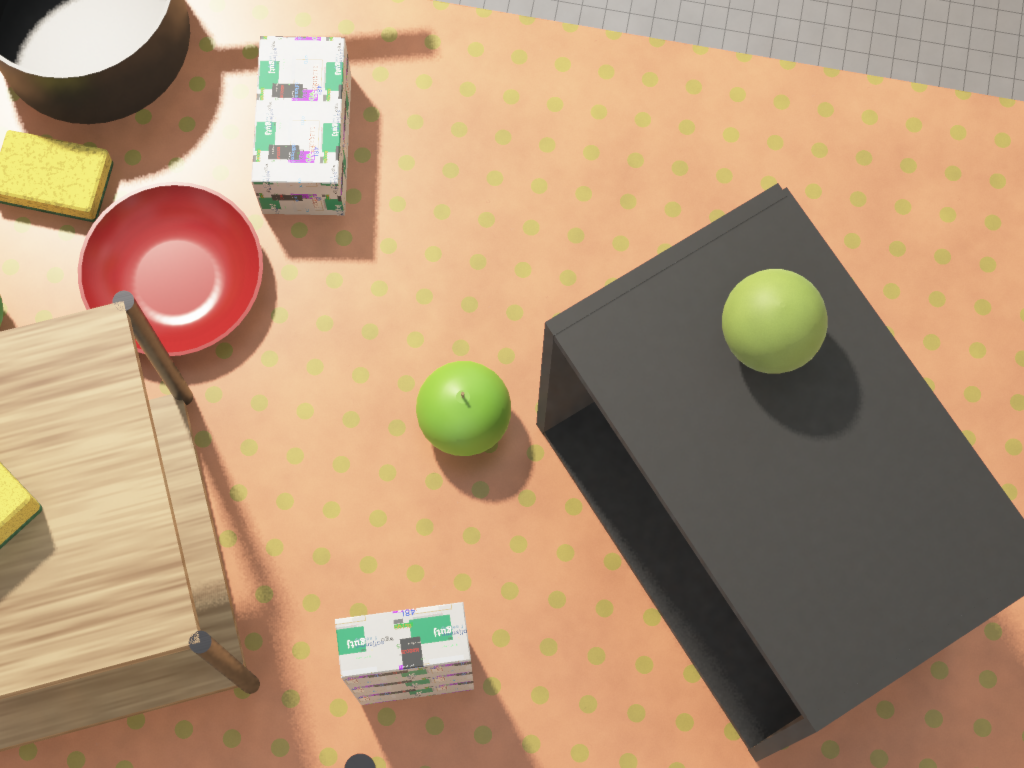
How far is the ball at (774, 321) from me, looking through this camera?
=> 1.11m
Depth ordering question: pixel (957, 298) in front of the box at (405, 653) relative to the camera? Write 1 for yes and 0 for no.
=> 0
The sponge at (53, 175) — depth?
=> 1.46m
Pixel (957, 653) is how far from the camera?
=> 1.39m
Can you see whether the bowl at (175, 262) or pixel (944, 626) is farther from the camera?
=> the bowl at (175, 262)
